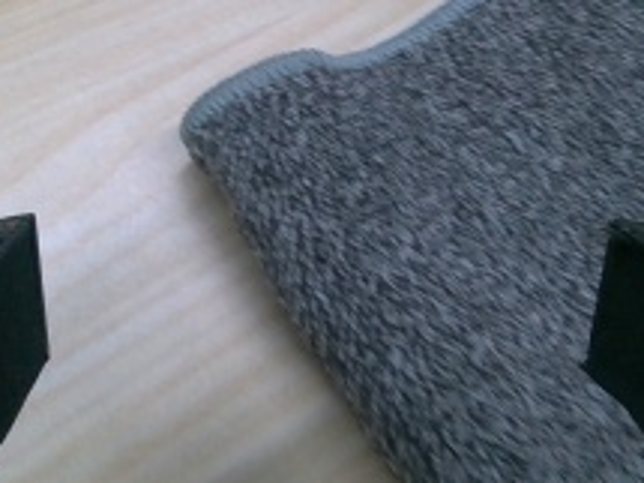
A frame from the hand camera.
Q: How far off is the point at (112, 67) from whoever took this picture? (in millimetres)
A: I'd estimate 162 millimetres.
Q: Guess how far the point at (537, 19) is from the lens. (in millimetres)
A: Estimated at 175 millimetres.
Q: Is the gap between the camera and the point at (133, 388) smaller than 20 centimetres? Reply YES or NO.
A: YES
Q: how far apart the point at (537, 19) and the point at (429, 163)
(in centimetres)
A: Roughly 5.9 centimetres in a straight line.
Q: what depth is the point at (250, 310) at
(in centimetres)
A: Approximately 14.3 centimetres.
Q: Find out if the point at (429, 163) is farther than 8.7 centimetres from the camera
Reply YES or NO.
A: YES
